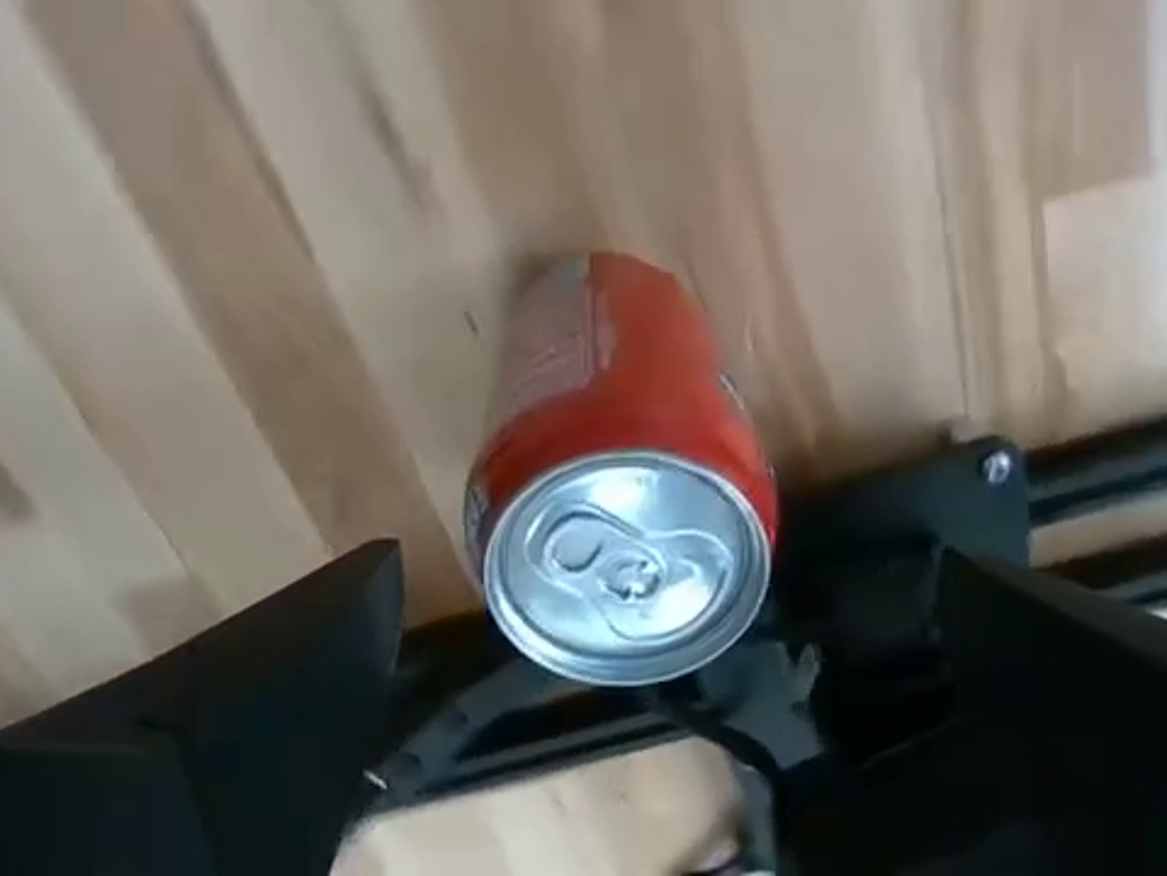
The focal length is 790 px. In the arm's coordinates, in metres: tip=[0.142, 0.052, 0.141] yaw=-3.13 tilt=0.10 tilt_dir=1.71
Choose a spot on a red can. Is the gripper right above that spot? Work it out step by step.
Red can: at (621, 497)
Where the gripper would land: (673, 455)
Gap right in the picture ~ -0.010 m
Gap up in the picture ~ -0.008 m
Picture right, in the arm's axes = (cos(yaw), sin(yaw)) = (cos(-3.13), sin(-3.13)) = (-1.000, -0.012)
Picture up, in the arm's axes = (-sin(yaw), cos(yaw)) = (0.012, -1.000)
Move = gap right * picture right + gap up * picture up = -0.010 * (-1.000, -0.012) + (-0.008) * (0.012, -1.000) = (0.010, 0.008) m
Target = tip + move = (0.142, 0.052) + (0.010, 0.008) = (0.152, 0.060) m
Distance to move = sqrt(0.010**2 + 0.008**2) = 0.013 m
Lined up (within 0.02 m)? 0.013 < 0.02, so yes
